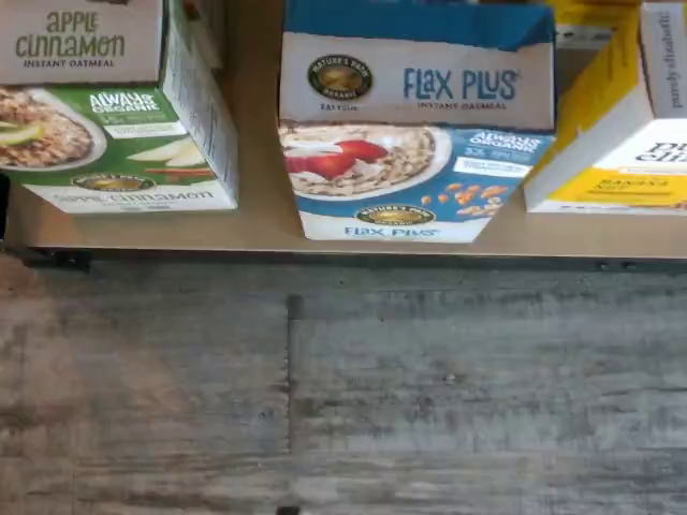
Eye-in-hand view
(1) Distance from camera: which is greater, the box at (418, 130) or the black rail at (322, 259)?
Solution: The black rail.
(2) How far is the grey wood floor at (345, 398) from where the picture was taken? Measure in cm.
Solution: 54.6 cm.
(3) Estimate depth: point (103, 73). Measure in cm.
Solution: 29.0 cm.
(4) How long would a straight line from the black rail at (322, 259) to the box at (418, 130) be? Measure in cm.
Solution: 24.4 cm.
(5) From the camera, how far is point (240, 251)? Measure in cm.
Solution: 49.1 cm.
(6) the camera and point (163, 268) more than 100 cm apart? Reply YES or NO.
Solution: NO.
